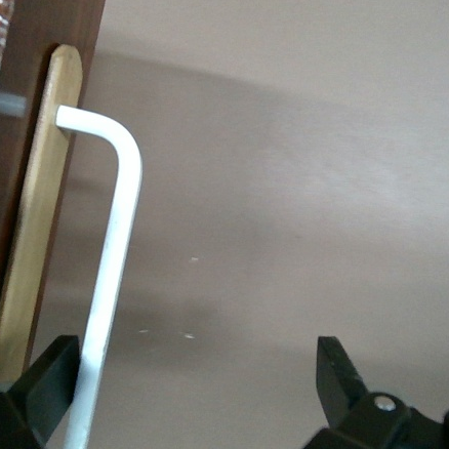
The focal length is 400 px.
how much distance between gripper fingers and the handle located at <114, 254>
6.4 centimeters
